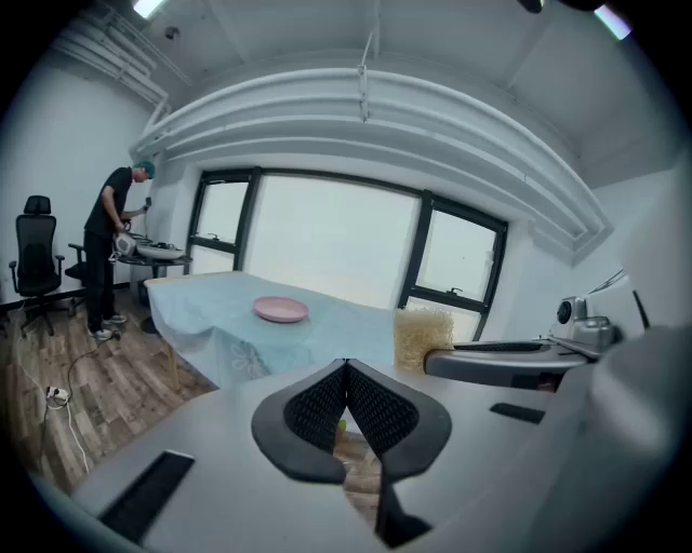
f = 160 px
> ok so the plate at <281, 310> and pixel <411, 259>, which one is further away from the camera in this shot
Pixel <411, 259>
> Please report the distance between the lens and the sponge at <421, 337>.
Approximately 11.4 cm
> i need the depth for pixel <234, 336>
Approximately 42.6 cm
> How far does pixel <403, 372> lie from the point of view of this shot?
Approximately 12.1 cm
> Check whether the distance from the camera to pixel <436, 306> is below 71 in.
Yes
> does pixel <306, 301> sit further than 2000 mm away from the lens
No
